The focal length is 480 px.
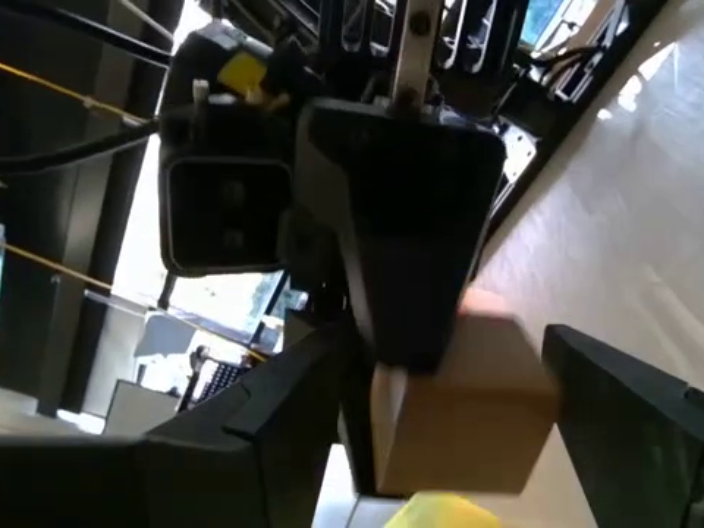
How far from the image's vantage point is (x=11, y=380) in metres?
3.938

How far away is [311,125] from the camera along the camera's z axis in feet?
0.421

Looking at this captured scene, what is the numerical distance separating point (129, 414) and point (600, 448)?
432.7cm

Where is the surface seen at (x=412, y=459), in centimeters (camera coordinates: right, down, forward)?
(1.2, 3.8, 9.1)

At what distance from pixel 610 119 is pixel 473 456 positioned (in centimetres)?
48.9

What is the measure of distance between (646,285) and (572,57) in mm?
331

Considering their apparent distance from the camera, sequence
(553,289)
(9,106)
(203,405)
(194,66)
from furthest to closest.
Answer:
(9,106) > (553,289) > (194,66) > (203,405)

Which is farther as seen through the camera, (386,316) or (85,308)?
(85,308)

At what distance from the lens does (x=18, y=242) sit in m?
3.414

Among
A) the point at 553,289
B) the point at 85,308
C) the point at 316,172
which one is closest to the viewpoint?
the point at 316,172

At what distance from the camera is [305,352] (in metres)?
0.089

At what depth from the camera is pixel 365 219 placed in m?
0.115

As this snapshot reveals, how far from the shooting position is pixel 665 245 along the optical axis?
338 mm

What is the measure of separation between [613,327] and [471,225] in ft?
0.990

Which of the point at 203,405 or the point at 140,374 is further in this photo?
the point at 140,374

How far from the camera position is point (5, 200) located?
3.289 metres

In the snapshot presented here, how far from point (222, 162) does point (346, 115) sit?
63mm

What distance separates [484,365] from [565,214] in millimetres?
443

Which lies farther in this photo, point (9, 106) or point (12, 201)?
point (12, 201)

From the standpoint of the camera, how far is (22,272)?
354.1 cm

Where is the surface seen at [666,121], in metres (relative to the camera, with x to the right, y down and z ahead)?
(0.273, -0.125, 0.390)

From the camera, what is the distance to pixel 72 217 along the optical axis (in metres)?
3.340

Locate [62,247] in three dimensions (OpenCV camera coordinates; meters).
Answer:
(-1.999, -0.116, 3.433)
